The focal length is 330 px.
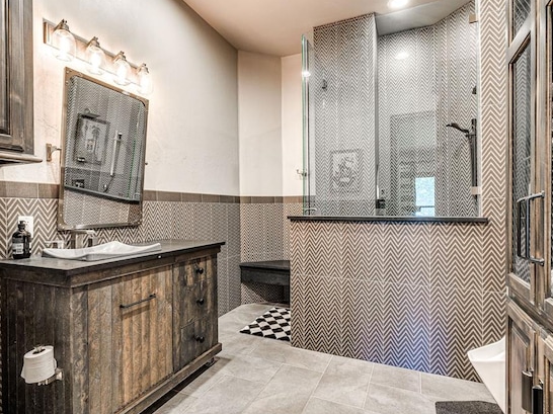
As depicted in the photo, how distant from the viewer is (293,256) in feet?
8.93

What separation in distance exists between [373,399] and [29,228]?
2156 millimetres

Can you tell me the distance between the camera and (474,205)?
2494 millimetres

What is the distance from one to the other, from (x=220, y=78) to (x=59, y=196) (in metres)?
2.33

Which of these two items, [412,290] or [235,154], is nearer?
[412,290]

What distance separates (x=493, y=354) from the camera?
5.60 ft

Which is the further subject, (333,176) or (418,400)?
(333,176)

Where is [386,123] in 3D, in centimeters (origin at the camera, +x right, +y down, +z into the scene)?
(115, -87, 363)

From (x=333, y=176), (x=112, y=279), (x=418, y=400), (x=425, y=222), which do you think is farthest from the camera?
(x=333, y=176)

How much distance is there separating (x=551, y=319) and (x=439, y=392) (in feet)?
5.20

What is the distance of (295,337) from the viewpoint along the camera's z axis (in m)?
2.70

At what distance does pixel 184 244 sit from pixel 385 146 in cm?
240

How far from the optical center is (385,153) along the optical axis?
3588 millimetres

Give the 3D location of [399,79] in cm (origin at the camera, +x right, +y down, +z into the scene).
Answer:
(129, -134, 365)

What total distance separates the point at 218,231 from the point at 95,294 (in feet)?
6.78

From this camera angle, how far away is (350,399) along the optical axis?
76.5 inches

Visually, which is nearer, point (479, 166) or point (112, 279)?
point (112, 279)

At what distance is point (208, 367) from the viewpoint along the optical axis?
2.29m

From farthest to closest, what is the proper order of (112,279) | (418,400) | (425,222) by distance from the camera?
1. (425,222)
2. (418,400)
3. (112,279)

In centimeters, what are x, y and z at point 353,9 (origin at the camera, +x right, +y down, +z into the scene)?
(74, -191, 336)

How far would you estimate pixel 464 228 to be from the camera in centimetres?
225

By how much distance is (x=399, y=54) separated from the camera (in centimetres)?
367

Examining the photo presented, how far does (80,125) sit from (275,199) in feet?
8.10
